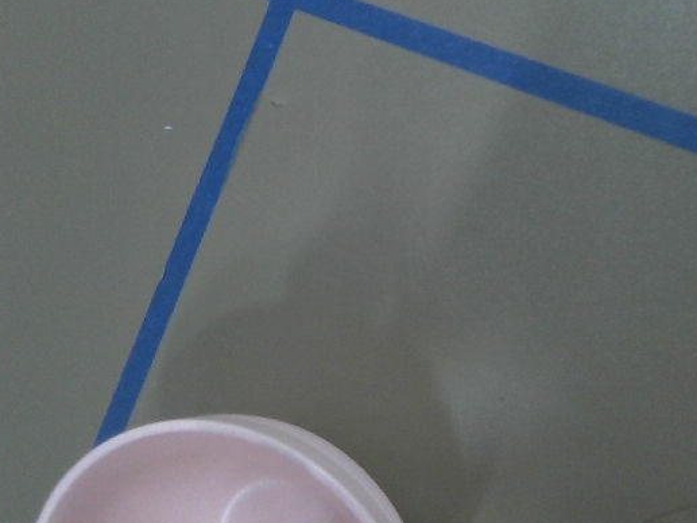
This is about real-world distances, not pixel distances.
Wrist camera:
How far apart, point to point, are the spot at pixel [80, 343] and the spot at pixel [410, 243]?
Around 131 mm.

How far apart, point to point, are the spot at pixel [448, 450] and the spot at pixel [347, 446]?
Around 33 mm.

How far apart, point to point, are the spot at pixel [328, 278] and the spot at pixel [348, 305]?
Around 11 mm.

